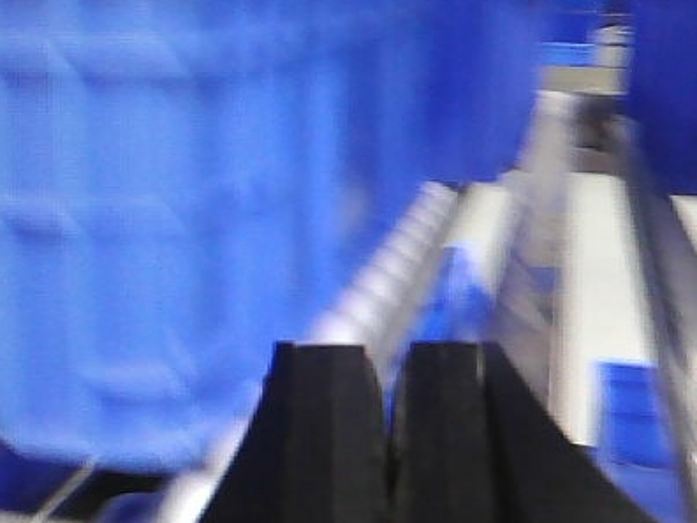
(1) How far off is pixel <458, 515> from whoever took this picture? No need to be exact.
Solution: Approx. 0.08 m
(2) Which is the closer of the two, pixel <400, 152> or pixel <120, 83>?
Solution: Pixel <120, 83>
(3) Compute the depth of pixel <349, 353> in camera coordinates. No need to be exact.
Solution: Approx. 0.11 m
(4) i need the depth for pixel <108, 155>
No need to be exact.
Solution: Approx. 0.26 m
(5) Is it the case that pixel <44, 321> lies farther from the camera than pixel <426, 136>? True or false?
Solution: False
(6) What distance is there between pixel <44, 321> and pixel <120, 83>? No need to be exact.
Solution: Approx. 0.08 m
